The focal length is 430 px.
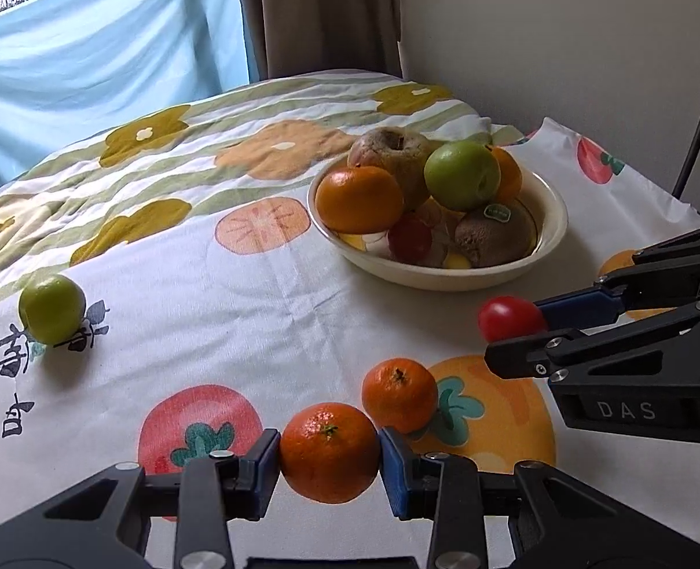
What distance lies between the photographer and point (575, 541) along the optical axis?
0.06m

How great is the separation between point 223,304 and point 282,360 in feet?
0.23

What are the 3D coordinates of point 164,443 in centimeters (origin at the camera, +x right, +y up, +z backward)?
(-10.6, -8.8, -21.7)

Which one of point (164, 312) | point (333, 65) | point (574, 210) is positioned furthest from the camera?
point (333, 65)

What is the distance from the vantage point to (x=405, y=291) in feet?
0.96

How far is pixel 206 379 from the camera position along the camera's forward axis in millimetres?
249

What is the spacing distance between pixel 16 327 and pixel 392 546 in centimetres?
35.2

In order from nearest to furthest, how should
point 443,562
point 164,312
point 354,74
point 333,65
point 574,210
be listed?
point 443,562 < point 164,312 < point 574,210 < point 354,74 < point 333,65

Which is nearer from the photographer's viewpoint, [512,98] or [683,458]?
[683,458]

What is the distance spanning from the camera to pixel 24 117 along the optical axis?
114.6 cm

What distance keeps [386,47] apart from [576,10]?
2.671ft

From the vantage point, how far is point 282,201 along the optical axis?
15.35 inches

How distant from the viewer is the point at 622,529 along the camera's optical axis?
0.193 ft

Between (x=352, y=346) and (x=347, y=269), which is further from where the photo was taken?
(x=347, y=269)

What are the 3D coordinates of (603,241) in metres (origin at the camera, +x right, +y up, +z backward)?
(0.218, 0.043, -0.327)

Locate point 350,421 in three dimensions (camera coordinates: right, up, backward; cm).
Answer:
(0.0, -4.3, -13.2)

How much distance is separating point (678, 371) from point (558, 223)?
0.22 metres

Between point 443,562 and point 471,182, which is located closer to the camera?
point 443,562

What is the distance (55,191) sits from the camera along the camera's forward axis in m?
0.92

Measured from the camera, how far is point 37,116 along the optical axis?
3.860ft

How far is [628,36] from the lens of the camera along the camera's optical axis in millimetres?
636

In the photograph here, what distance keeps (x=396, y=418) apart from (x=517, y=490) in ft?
0.39

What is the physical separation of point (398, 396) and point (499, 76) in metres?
1.13
